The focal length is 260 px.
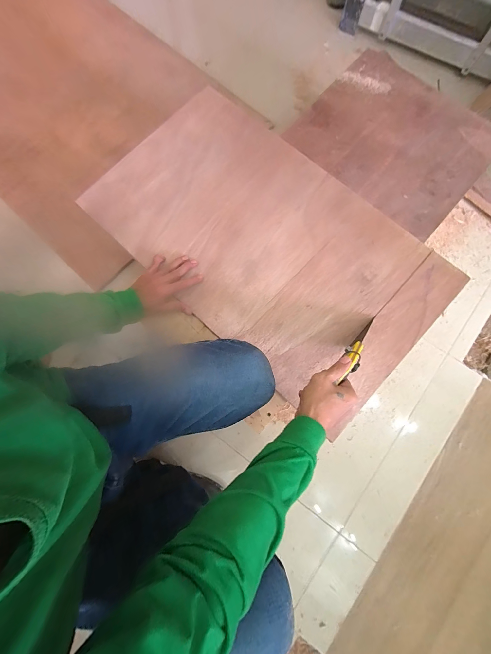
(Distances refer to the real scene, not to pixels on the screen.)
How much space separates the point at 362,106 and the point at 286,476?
0.936 m

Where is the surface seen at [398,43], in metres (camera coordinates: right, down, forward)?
(0.575, -1.065, 0.960)

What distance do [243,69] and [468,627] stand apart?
1927 mm

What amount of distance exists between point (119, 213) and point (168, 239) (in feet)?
0.490

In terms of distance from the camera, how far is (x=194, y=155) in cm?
67.6

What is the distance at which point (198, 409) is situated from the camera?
1.370 feet

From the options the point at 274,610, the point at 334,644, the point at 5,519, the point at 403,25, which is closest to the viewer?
the point at 5,519

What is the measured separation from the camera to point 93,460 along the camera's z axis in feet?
1.045

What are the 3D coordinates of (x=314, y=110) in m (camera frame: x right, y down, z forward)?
(0.191, -0.597, 0.705)

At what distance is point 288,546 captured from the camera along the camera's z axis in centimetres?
68.8

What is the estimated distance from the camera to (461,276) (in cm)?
58.7

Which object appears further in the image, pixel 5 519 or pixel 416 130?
pixel 416 130

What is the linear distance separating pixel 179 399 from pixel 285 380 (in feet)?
0.800

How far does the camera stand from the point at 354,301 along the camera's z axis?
0.590m

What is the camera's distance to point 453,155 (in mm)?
673

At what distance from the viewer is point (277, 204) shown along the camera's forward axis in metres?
0.641

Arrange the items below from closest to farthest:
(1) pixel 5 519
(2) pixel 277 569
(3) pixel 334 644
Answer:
1. (1) pixel 5 519
2. (2) pixel 277 569
3. (3) pixel 334 644

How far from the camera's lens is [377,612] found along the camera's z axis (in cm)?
66.4

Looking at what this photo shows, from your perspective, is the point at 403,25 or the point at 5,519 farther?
the point at 403,25

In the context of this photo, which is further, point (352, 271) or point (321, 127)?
point (321, 127)

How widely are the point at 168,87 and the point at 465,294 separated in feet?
4.340

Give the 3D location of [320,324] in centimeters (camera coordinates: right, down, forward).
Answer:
(17.0, -0.5, 58.3)

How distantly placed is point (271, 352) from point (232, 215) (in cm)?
35.8
